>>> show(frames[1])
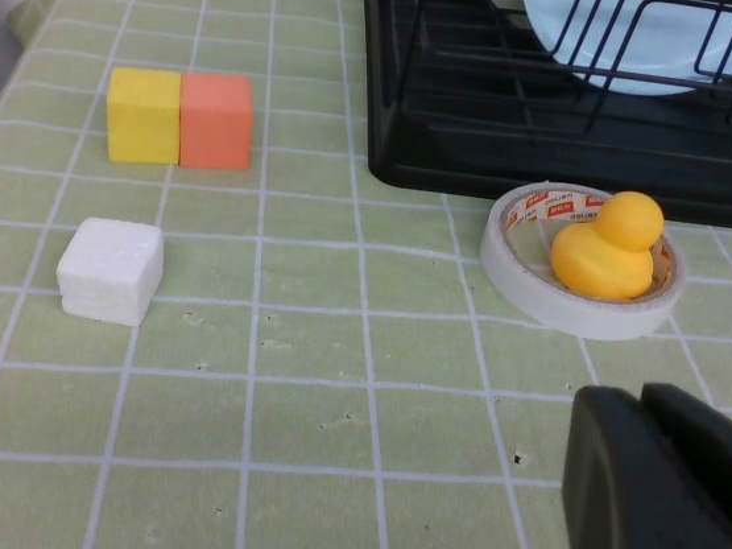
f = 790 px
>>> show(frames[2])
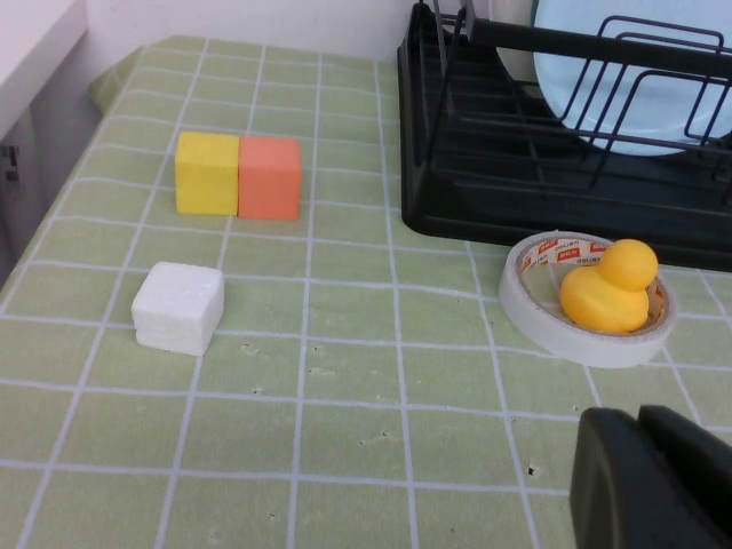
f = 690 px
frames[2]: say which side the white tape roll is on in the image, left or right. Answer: right
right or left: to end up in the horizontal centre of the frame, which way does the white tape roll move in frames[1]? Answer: left
